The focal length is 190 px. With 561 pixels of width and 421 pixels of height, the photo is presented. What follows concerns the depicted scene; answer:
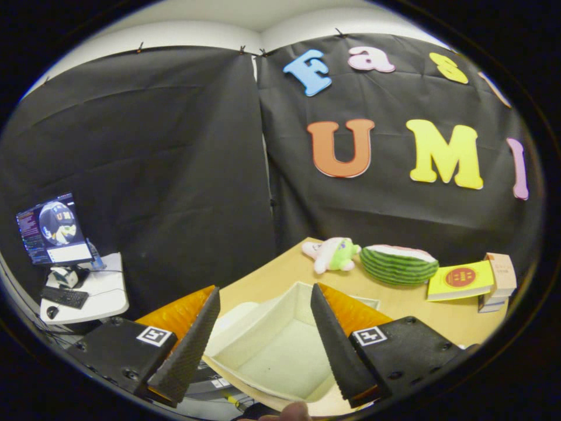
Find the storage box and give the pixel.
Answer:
[272, 345]

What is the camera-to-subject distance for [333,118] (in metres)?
0.74

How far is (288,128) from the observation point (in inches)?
34.48

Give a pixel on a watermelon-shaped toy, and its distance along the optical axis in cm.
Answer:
(398, 264), 48.4 cm

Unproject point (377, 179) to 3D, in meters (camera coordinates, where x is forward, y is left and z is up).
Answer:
(0.709, -0.412, 0.151)

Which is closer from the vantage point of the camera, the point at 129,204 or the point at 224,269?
the point at 129,204

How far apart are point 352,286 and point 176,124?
106.0 cm

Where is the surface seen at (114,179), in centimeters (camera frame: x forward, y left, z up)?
(61.2, 77.7, 17.3)

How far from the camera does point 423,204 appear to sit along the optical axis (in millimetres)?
600

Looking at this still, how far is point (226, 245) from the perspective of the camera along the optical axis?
1016 mm

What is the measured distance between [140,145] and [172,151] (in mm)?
172

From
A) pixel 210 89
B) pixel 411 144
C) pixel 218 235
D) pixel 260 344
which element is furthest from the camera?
pixel 218 235

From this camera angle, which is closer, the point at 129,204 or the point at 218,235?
the point at 129,204

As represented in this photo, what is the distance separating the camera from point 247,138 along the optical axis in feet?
2.91

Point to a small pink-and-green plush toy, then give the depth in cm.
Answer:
(332, 253), 64.6 cm

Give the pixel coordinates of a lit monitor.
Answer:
(52, 229)

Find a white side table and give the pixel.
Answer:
[107,293]

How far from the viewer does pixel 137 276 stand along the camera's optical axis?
786 millimetres

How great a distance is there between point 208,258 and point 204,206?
1.154 feet

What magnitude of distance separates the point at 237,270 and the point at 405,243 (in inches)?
37.37

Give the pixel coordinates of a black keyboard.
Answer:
[63,297]

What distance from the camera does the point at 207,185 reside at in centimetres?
87.5

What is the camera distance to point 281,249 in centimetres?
116.0
